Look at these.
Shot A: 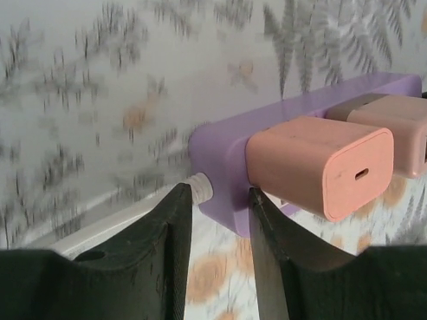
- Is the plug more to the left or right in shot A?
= right
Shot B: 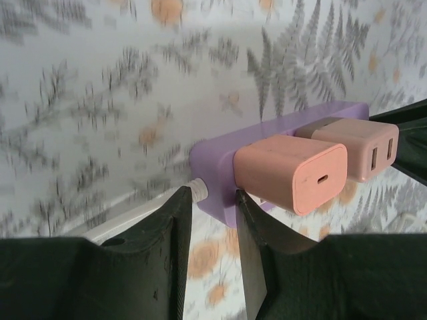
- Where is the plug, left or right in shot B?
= right
